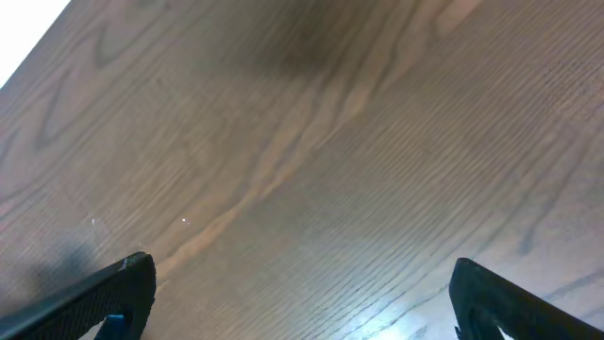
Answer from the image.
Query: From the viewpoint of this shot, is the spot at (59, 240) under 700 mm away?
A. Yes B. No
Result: A. Yes
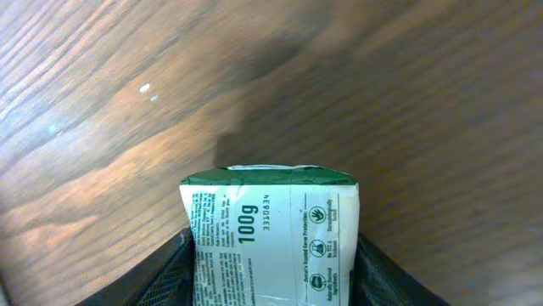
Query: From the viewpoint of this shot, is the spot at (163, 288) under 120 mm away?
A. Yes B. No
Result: A. Yes
